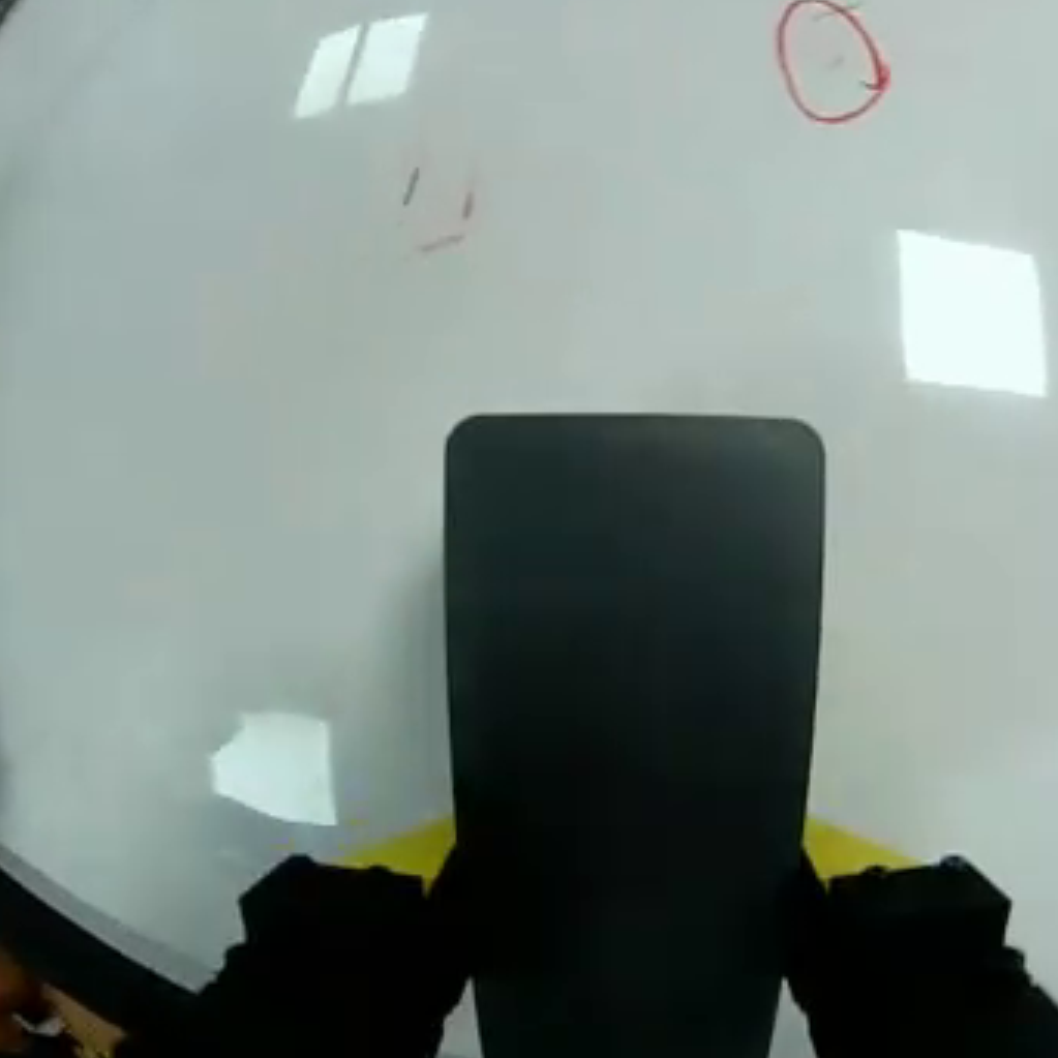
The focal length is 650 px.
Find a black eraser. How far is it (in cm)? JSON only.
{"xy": [631, 612], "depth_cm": 8.0}
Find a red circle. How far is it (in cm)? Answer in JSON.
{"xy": [833, 60], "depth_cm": 12.6}
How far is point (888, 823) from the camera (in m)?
0.13
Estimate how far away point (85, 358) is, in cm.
14.7
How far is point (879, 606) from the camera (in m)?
0.13
